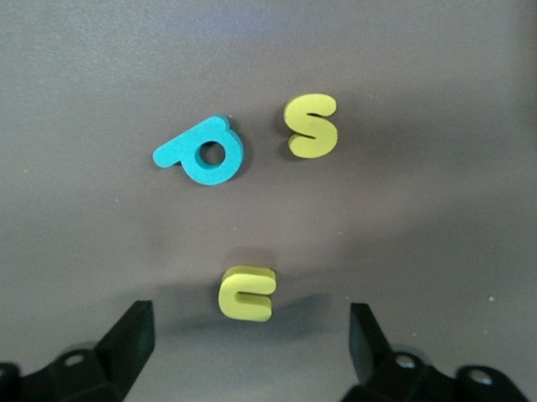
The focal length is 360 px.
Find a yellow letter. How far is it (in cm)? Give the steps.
Position in the image: (314, 140)
Edge pixels: (309, 95), (311, 157)
Span in pixels = sqrt((311 - 309)^2 + (157 - 95)^2) = 62 px
Real span ≈ 2.4 cm
Depth = focal length * real span / span in pixels = 360 * 2.4 / 62 = 13.9 cm
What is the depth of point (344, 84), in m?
0.142
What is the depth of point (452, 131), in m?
0.148
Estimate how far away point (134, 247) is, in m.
0.158
